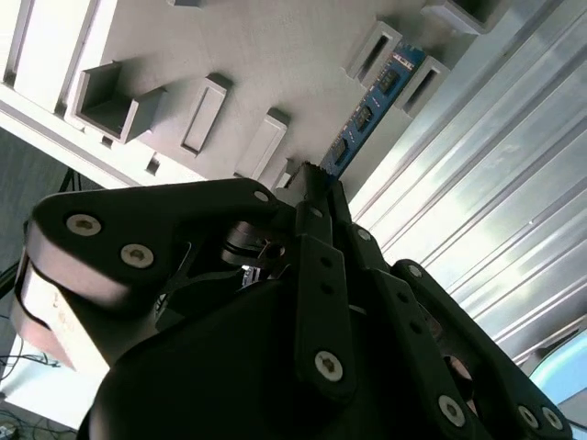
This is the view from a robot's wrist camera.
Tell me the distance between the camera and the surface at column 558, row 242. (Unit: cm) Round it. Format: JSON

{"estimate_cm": 30}

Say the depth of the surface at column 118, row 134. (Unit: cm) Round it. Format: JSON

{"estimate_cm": 24}

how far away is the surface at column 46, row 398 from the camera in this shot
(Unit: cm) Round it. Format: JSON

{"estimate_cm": 176}

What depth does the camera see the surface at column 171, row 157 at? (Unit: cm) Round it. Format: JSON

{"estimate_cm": 28}

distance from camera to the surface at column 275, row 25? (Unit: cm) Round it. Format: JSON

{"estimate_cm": 23}

